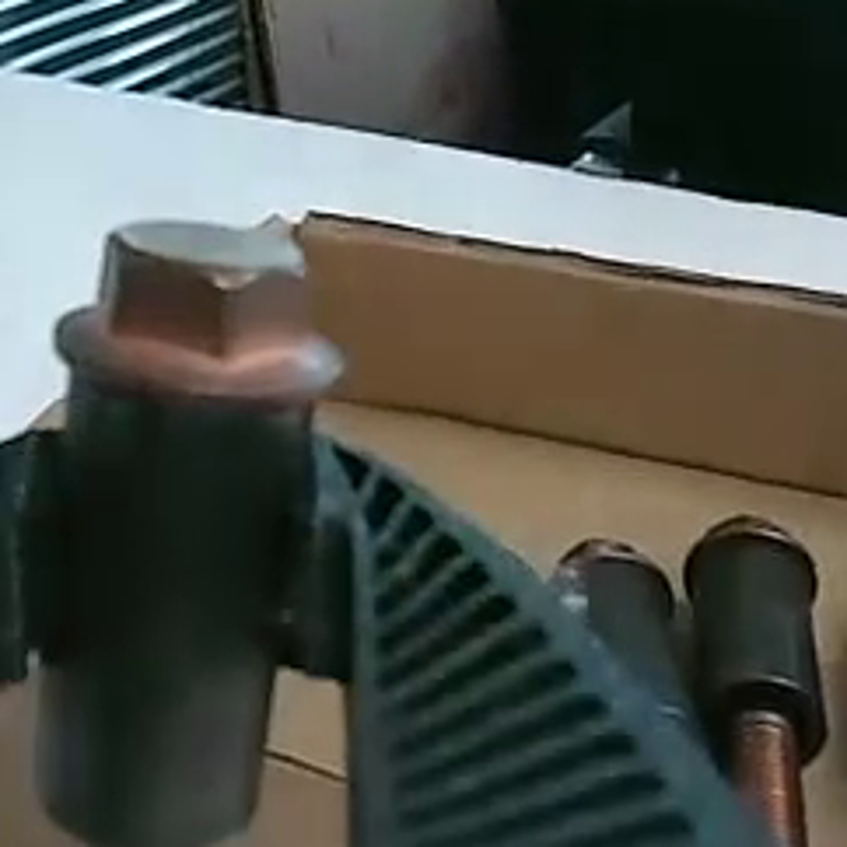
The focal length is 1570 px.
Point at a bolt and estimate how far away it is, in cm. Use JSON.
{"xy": [747, 579], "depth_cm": 24.6}
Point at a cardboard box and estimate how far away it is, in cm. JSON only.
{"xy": [568, 397], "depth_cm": 31.4}
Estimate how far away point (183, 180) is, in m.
0.503
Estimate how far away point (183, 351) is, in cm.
11.4
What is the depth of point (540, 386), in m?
0.316
